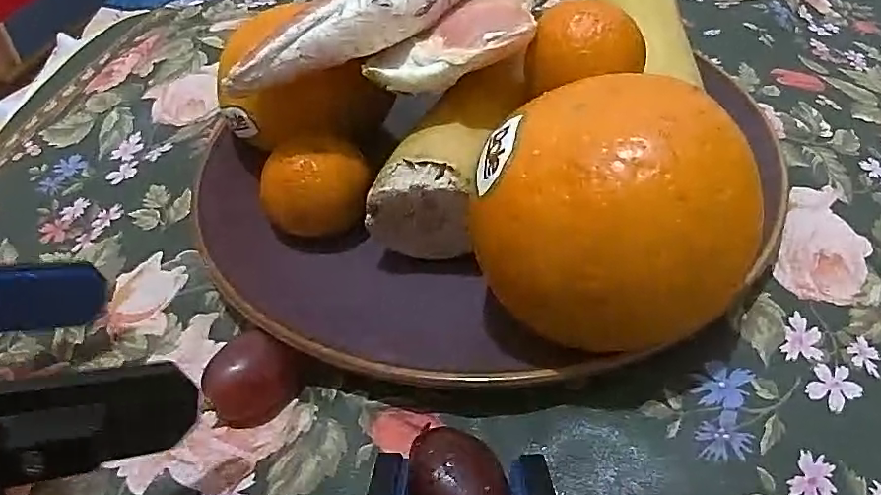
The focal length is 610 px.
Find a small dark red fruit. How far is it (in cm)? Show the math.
Location: (249, 379)
Edge pixels: (215, 415), (285, 345)
Apparent size = sqrt((285 - 215)^2 + (415 - 345)^2) = 99 px
Physical size ≈ 2.5 cm
Distance = focal length * physical size / apparent size = 610 * 2.5 / 99 = 15.4 cm
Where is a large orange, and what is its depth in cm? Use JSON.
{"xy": [616, 205], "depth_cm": 10.7}
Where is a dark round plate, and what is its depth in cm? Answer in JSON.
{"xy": [359, 308], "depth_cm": 16.2}
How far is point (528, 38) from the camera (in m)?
0.147
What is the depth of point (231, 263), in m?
0.166
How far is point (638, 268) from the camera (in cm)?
10.9
